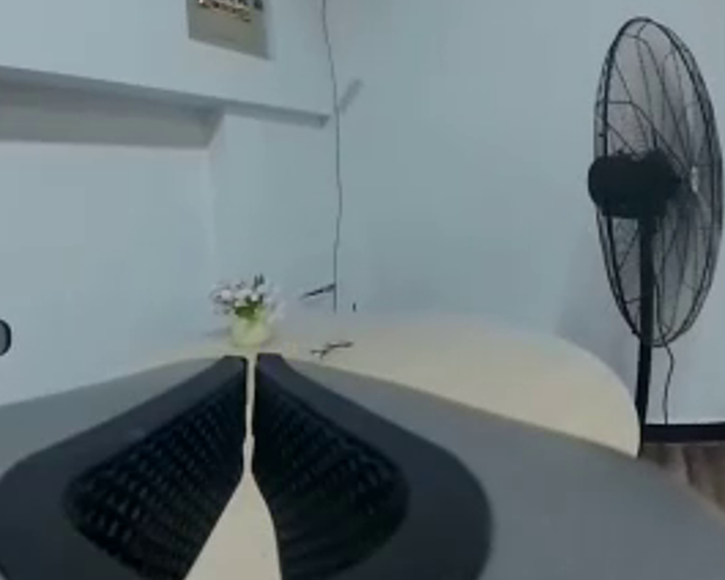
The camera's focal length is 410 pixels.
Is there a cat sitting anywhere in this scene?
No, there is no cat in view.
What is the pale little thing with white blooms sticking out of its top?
It is a small pot or vase of flowers.
Is it the case that pixel 518,31 is closer to the camera than pixel 75,157? True or false?
false
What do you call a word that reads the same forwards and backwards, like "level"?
A word like that is called a palindrome.
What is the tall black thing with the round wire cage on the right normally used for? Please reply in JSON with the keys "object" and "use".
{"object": "standing fan", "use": "blowing air to cool people or a room"}
Pixel 129,285 closer than 290 cm to the lens? True or false?
true
What's the depth to the table at 480,381?
83 cm
